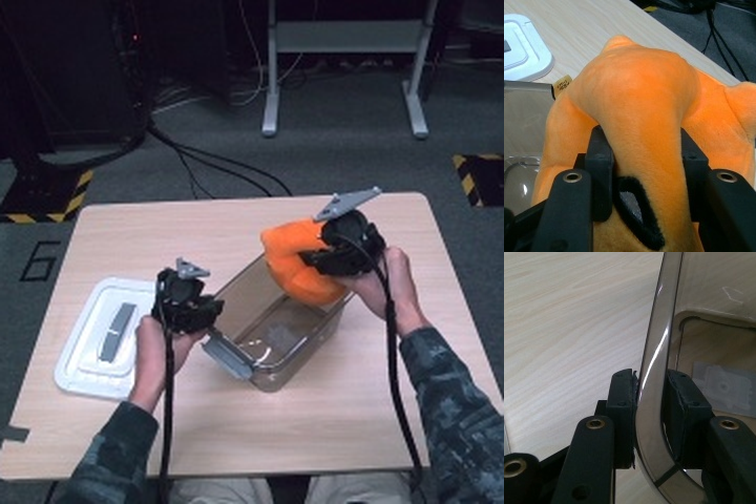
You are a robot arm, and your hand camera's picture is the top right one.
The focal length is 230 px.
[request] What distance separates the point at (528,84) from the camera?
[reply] The point at (528,84) appears at a camera distance of 8.0 in.
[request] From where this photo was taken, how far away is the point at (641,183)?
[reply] By my estimate, the point at (641,183) is 2.9 in from the camera.
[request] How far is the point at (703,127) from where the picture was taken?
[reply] The range from the camera to the point at (703,127) is 4.1 in.
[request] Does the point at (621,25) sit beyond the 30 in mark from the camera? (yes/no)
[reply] No
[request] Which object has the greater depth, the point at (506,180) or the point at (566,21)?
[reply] Comparing the point at (506,180) with the point at (566,21), the object at greater depth is the point at (566,21).
